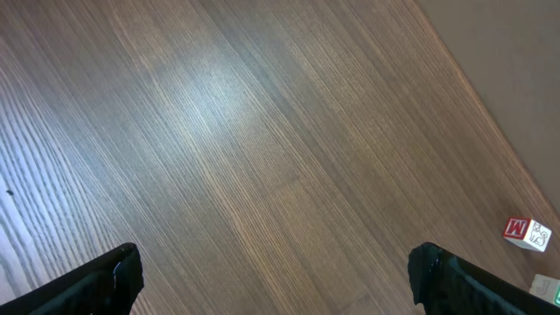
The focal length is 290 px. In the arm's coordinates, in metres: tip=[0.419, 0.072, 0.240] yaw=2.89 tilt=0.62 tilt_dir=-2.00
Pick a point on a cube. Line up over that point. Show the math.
Cube: pixel (526, 232)
Spot straight below the gripper: (252, 217)
Offset right in the image ≈ 0.338 m
Offset up in the image ≈ -0.017 m
Image right, in the arm's axes = (cos(yaw), sin(yaw)) = (cos(2.89), sin(2.89)) = (-0.969, 0.249)
Image up, in the arm's axes = (-sin(yaw), cos(yaw)) = (-0.249, -0.969)
Move = offset right · image right + offset up · image up = 0.338 · (-0.969, 0.249) + (-0.017) · (-0.249, -0.969) = (-0.323, 0.101) m
Target = tip + move = (0.419, 0.072) + (-0.323, 0.101) = (0.096, 0.173) m
Length of the move = √((-0.323)² + 0.101²) = 0.338 m
Lined up before the move (within 0.02 m)? 0.338 ≥ 0.02, so no
